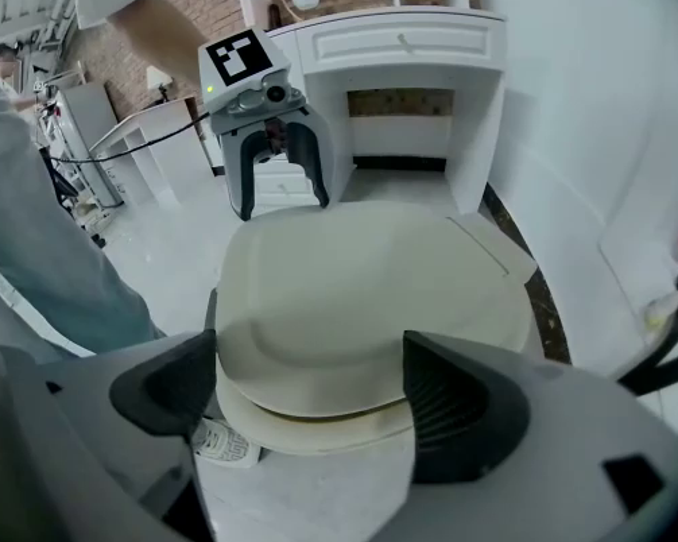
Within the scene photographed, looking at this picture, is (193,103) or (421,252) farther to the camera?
(193,103)

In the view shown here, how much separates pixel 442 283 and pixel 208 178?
2.039 metres

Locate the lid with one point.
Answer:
(357, 291)

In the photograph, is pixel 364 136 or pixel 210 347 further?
pixel 364 136

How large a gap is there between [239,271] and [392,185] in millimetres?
1141

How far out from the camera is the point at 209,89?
11.9cm

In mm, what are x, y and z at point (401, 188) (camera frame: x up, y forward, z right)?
(453, 1071, 357)

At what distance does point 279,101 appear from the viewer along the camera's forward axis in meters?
0.155

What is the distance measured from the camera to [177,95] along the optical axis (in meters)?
1.007

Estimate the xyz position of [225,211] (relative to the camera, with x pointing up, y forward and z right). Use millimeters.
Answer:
(361, 1102, -701)

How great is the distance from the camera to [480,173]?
2.075 ft

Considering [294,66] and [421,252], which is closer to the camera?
[421,252]

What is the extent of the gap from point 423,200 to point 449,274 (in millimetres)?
994

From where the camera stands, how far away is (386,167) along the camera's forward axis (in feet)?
4.088

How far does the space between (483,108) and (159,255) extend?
163.2 centimetres

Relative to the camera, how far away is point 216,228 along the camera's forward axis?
98.8 cm

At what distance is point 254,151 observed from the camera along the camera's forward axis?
0.187m

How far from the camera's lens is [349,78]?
2.645 ft
